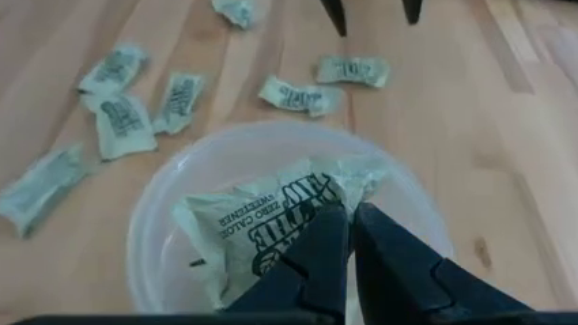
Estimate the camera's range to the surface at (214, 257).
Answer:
12.6 cm.
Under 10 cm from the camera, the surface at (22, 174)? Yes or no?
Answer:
No.
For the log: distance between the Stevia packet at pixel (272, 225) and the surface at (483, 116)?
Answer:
27.0 cm.
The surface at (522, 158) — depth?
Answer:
30.9 cm.
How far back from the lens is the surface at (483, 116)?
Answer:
33.7 cm.
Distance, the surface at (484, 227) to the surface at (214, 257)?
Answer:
19.6 cm.
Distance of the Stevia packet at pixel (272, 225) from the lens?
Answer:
12.4 cm.
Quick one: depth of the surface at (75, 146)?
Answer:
27.4 cm.
